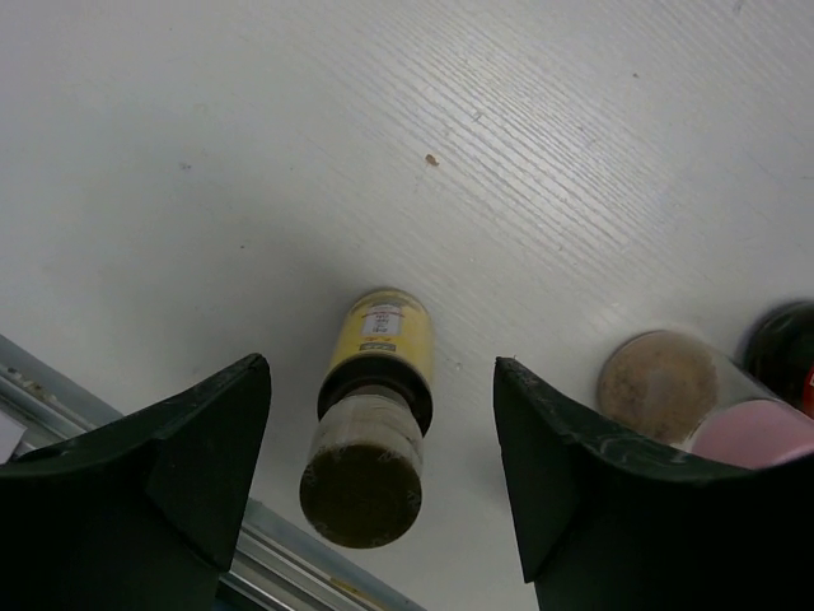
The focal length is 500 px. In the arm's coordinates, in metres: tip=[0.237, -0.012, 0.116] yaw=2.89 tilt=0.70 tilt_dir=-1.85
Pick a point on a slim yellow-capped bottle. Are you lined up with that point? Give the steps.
Slim yellow-capped bottle: at (369, 420)
Going straight down, the gripper lands at: (379, 366)
Offset right in the picture ≈ -0.001 m
Offset up in the picture ≈ -0.003 m
Picture right, in the arm's axes = (cos(yaw), sin(yaw)) = (cos(2.89), sin(2.89)) = (-0.969, 0.249)
Picture up, in the arm's axes = (-sin(yaw), cos(yaw)) = (-0.249, -0.969)
Move = offset right × picture right + offset up × picture up = -0.001 × (-0.969, 0.249) + (-0.003) × (-0.249, -0.969) = (0.002, 0.003) m
New position = tip + move = (0.237, -0.012) + (0.002, 0.003) = (0.239, -0.009) m
Distance to move = √(0.002² + 0.003²) = 0.004 m
Lined up (within 0.02 m)? 0.004 < 0.02, so yes
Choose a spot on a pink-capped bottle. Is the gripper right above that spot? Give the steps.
Pink-capped bottle: at (757, 433)
Going straight down, the gripper lands at: (379, 366)
Offset right in the picture ≈ 0.129 m
Offset up in the picture ≈ -0.028 m
Picture right, in the arm's axes = (cos(yaw), sin(yaw)) = (cos(2.89), sin(2.89)) = (-0.969, 0.249)
Picture up, in the arm's axes = (-sin(yaw), cos(yaw)) = (-0.249, -0.969)
Move = offset right × picture right + offset up × picture up = 0.129 × (-0.969, 0.249) + (-0.028) × (-0.249, -0.969) = (-0.118, 0.059) m
New position = tip + move = (0.237, -0.012) + (-0.118, 0.059) = (0.119, 0.047) m
Distance to move = √((-0.118)² + 0.059²) = 0.132 m
Lined up (within 0.02 m)? 0.132 ≥ 0.02, so no
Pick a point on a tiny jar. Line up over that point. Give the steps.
Tiny jar: at (659, 386)
Going straight down, the gripper lands at: (379, 366)
Offset right in the picture ≈ 0.124 m
Offset up in the picture ≈ -0.030 m
Picture right, in the arm's axes = (cos(yaw), sin(yaw)) = (cos(2.89), sin(2.89)) = (-0.969, 0.249)
Picture up, in the arm's axes = (-sin(yaw), cos(yaw)) = (-0.249, -0.969)
Move = offset right × picture right + offset up × picture up = 0.124 × (-0.969, 0.249) + (-0.030) × (-0.249, -0.969) = (-0.113, 0.060) m
New position = tip + move = (0.237, -0.012) + (-0.113, 0.060) = (0.124, 0.048) m
Distance to move = √((-0.113)² + 0.060²) = 0.128 m
Lined up already (within 0.02 m)? 0.128 ≥ 0.02, so no
